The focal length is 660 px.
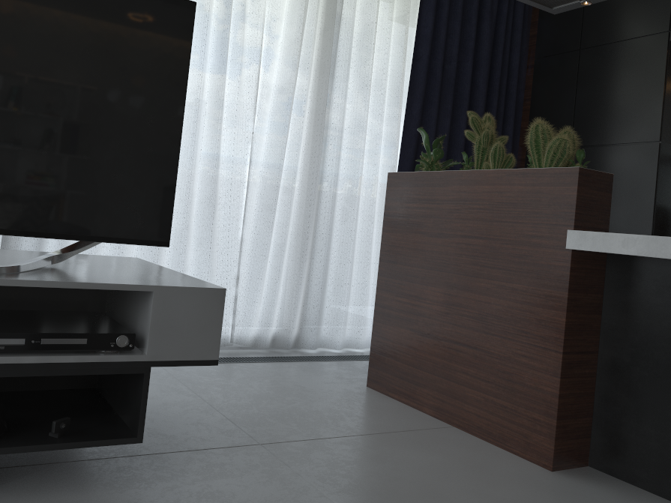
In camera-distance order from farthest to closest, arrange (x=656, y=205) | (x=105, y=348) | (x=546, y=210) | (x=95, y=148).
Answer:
(x=656, y=205) → (x=546, y=210) → (x=95, y=148) → (x=105, y=348)

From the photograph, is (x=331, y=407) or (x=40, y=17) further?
(x=331, y=407)

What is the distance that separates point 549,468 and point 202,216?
6.44 ft

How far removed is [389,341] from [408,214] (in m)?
0.55

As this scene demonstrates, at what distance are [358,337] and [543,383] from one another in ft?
5.74

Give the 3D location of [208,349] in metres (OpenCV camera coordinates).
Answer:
(-0.33, 0.25, 1.74)

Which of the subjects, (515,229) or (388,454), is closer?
(388,454)

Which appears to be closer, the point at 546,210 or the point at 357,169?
the point at 546,210

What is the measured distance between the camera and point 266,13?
338 cm

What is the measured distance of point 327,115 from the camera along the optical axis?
3.57 metres

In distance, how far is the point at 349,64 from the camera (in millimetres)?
3663

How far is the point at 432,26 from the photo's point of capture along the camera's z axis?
12.6 feet

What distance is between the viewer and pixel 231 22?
10.9 feet

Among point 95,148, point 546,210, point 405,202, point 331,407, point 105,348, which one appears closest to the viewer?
point 105,348

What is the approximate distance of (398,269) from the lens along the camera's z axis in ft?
9.40

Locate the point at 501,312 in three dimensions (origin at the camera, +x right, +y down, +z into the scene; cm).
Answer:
(58, 21, 235)

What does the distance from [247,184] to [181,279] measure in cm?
159

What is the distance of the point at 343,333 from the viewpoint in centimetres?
377

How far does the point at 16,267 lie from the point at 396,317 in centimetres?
164

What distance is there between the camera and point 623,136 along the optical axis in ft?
12.1

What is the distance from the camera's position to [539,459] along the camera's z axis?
2179 mm

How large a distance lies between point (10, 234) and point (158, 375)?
4.23 ft

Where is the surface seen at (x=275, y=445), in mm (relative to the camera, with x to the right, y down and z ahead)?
(-186, 600, 2103)
